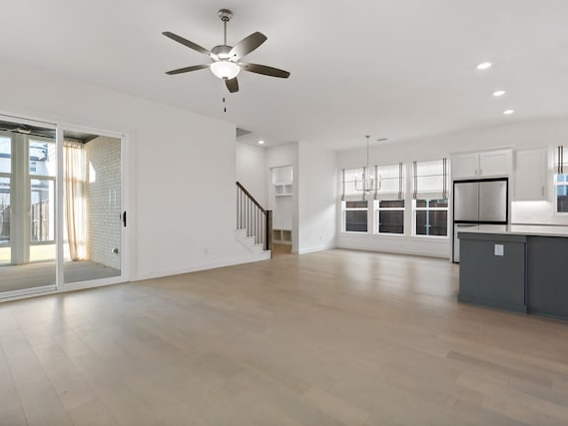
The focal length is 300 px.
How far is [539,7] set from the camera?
9.12ft

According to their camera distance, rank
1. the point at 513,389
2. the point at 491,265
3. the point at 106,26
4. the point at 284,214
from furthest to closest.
the point at 284,214 > the point at 491,265 > the point at 106,26 > the point at 513,389

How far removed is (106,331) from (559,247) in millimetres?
4973

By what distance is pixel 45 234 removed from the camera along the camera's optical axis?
4481 millimetres

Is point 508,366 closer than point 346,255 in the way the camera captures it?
Yes

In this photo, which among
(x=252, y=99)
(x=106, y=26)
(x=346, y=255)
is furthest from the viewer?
(x=346, y=255)

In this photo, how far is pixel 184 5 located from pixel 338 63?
195cm

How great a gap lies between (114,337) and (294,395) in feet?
6.27

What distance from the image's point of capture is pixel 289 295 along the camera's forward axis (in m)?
4.33

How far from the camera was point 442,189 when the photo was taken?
25.3ft

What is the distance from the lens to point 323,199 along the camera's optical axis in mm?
9210

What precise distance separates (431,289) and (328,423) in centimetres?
353

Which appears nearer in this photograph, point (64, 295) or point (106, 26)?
point (106, 26)

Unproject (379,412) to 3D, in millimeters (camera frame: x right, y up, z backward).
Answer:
(572, -1192, -1819)

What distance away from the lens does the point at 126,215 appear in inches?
199

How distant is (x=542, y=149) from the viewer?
20.5 feet

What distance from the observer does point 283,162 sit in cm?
902

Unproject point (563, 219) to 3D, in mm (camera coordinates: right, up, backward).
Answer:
(5597, -140, -6095)

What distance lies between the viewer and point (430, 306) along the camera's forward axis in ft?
12.5

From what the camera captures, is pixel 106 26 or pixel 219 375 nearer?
pixel 219 375

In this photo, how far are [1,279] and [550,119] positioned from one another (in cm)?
998

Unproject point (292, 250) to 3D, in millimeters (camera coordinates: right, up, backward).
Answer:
(244, -1048, -8422)

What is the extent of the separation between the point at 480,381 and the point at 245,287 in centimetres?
328
